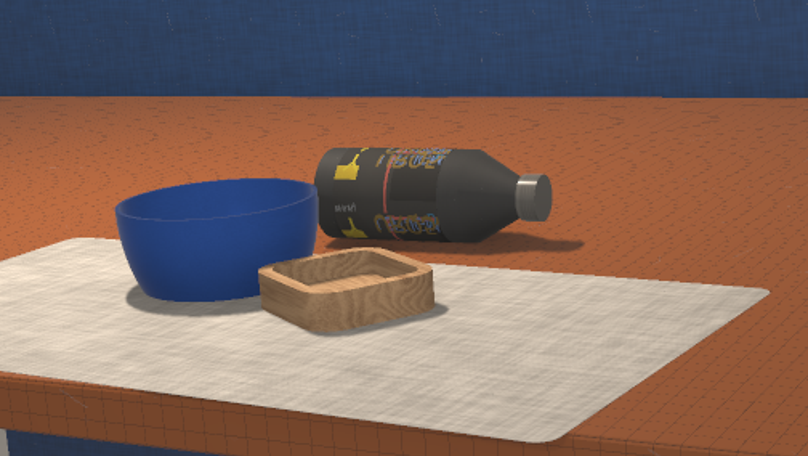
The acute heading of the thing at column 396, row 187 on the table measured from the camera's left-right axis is 27°.
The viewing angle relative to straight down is 78°.
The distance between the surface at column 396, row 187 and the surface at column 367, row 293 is 7in.
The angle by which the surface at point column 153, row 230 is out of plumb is 2°.
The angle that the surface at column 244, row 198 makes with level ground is 85°.
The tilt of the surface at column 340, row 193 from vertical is 12°.
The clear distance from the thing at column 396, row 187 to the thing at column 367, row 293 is 3in.
